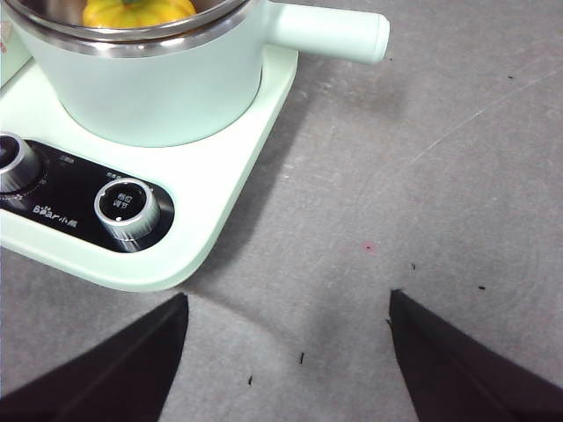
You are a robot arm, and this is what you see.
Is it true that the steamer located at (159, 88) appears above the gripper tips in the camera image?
Yes.

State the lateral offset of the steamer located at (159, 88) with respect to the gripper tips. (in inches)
3.0 in to the left.

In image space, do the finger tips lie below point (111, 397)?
No.

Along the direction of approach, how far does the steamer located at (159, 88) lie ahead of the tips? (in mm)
136 mm.

